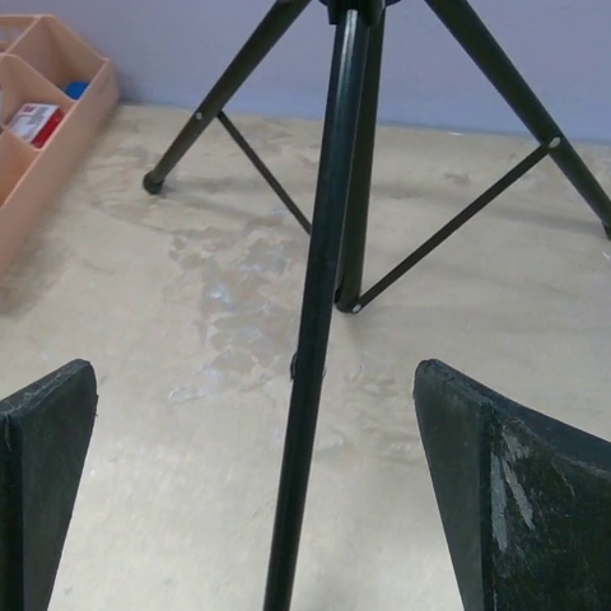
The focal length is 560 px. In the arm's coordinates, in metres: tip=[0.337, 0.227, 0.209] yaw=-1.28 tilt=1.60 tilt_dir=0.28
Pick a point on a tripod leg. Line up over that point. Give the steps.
Tripod leg: pixel (181, 145)
Spot straight below the gripper: (288, 535)
Offset right in the image ≈ -0.068 m
Offset up in the image ≈ 0.277 m
Image right, in the arm's axes = (cos(yaw), sin(yaw)) = (cos(-1.28), sin(-1.28)) = (0.287, -0.958)
Image up, in the arm's axes = (-sin(yaw), cos(yaw)) = (0.958, 0.287)
Move = offset right * image right + offset up * image up = -0.068 * (0.287, -0.958) + 0.277 * (0.958, 0.287) = (0.246, 0.145) m
New position = tip + move = (0.337, 0.227) + (0.246, 0.145) = (0.583, 0.372) m
Distance to move = sqrt(0.246^2 + 0.145^2) = 0.286 m
Lined up before the move (within 0.02 m)? 0.286 >= 0.02, so no
